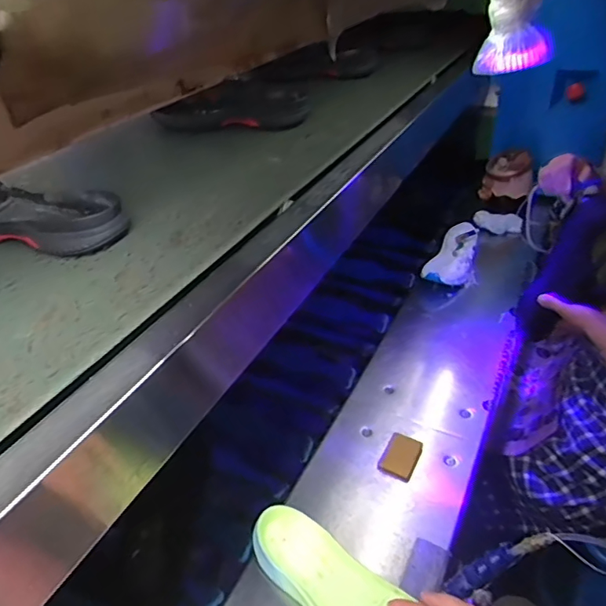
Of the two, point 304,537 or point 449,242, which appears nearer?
point 304,537

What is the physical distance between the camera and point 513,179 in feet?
4.73

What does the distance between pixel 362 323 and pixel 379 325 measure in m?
0.05

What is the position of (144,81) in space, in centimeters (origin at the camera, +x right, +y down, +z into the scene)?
(-6.0, -8.4, 19.2)

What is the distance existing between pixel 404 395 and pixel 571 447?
29.7 cm

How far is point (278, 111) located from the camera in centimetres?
91.2

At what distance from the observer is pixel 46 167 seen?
878mm

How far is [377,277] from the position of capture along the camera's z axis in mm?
1392

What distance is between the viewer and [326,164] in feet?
2.44

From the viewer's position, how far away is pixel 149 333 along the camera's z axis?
0.45m

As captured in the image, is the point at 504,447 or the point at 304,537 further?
the point at 504,447

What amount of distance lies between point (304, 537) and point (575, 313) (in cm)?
56.4

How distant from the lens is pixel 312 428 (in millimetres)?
961

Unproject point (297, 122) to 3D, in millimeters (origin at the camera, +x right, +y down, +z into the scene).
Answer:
(-10, -316, 888)

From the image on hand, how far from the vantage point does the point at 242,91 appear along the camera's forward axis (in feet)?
3.47

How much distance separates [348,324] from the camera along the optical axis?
1.23 metres

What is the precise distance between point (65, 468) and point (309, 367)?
1.792ft

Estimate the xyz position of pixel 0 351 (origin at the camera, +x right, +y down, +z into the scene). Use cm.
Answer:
(-26.6, 4.2, 44.6)

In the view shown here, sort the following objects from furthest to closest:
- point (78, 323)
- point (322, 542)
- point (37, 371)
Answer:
point (322, 542)
point (78, 323)
point (37, 371)

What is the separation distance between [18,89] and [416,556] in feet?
2.36

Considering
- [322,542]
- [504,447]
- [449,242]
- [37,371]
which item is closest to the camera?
[37,371]

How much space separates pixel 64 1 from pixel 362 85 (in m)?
1.24
